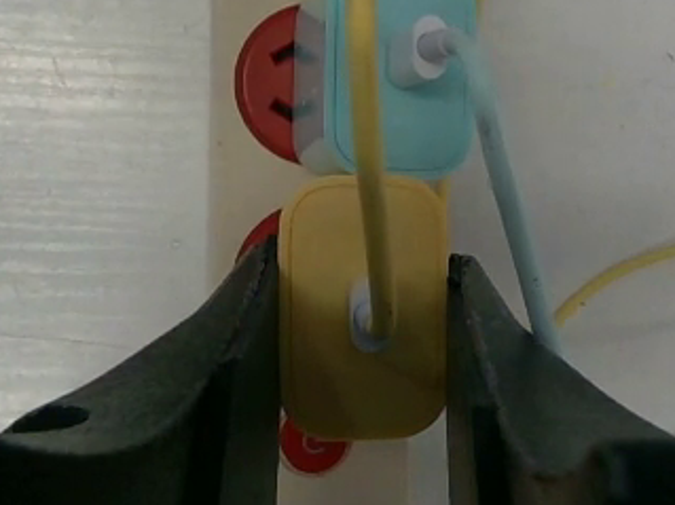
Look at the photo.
Operator: What is the distance between the camera and the spot at pixel (9, 13) in millimetres?
Robot: 200 millimetres
Operator: What depth does the camera see the spot at pixel (610, 3) at in millimetres?
Robot: 225 millimetres
Operator: What's farther from the viewpoint: the spot at pixel (483, 413) or the spot at pixel (157, 275)?
Robot: The spot at pixel (157, 275)
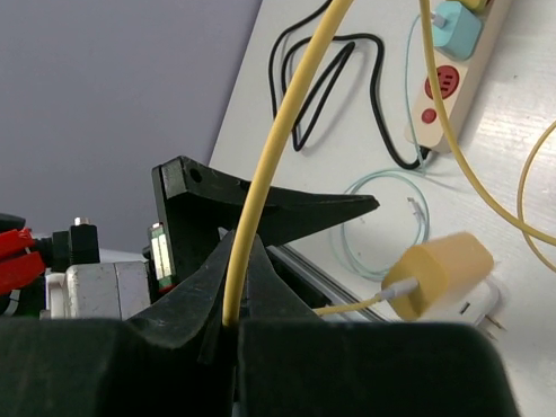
Operator: What is the distance between the camera and the spot at pixel (459, 36) in millimetres?
Robot: 412 millimetres
Operator: What depth does the camera see the spot at pixel (18, 325) at in millimetres?
Robot: 34 millimetres
Operator: What's farther from the viewpoint: the spot at pixel (476, 108) or the spot at pixel (181, 71)?
Robot: The spot at pixel (181, 71)
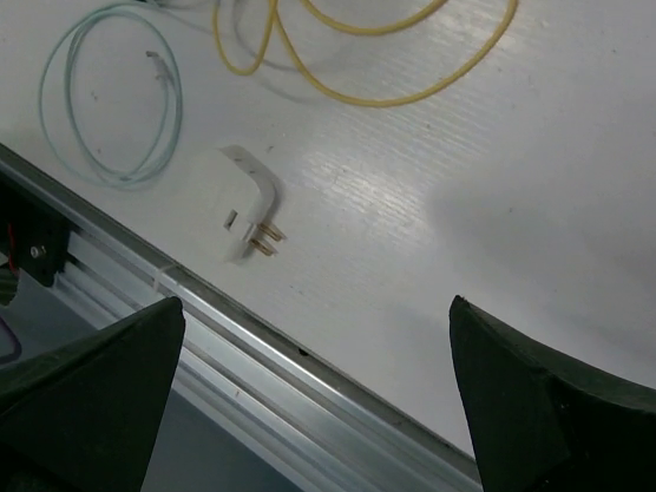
Operator: What is the distance between the camera and the spot at pixel (76, 476) in millimetres?
Robot: 88 millimetres
Operator: What depth does the camera see the spot at pixel (19, 447) at in millimetres?
Robot: 72 millimetres
Operator: What's farther from the viewpoint: the spot at pixel (353, 387) or the spot at pixel (425, 33)?
Robot: The spot at pixel (353, 387)
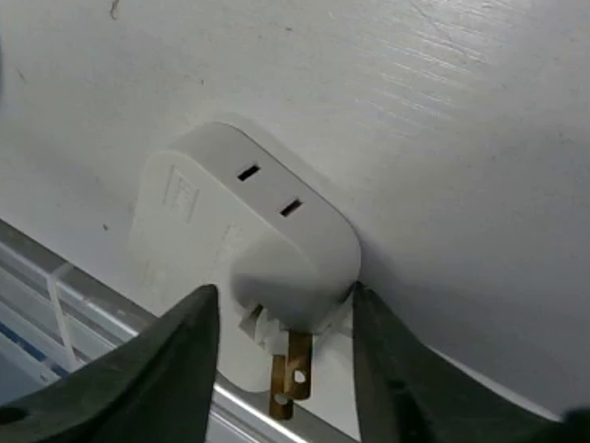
Operator: What is the distance between the camera and the spot at pixel (162, 185) in millimetres?
Robot: 153 millimetres
Operator: What depth does the camera see the spot at pixel (98, 328) at in millimetres?
Robot: 252 millimetres
Operator: What's farther from the viewpoint: the spot at pixel (289, 156) or the spot at pixel (116, 357)?
Robot: The spot at pixel (289, 156)
